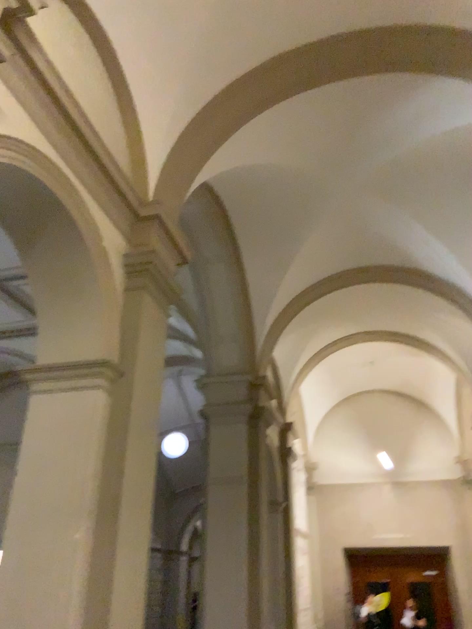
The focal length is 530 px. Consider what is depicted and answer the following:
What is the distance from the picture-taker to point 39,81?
10.9ft

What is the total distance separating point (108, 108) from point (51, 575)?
363cm

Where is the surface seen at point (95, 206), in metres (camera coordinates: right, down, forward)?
(-1.08, -0.81, 4.03)

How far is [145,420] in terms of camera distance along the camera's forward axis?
409cm

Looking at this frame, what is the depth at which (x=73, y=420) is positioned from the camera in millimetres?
3762

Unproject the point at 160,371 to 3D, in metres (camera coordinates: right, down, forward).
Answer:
(-0.65, 0.49, 4.47)

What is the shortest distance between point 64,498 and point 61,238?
1823 mm

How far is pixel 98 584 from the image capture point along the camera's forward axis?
11.1 ft

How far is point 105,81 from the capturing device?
179 inches

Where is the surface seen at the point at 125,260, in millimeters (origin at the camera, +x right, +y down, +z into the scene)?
(-910, -428, 4301)

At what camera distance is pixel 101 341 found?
13.1 feet

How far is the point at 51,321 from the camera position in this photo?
161 inches

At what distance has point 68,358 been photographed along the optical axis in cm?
402

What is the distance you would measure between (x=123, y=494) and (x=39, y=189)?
2175 mm

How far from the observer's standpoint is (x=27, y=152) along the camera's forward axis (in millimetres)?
3260
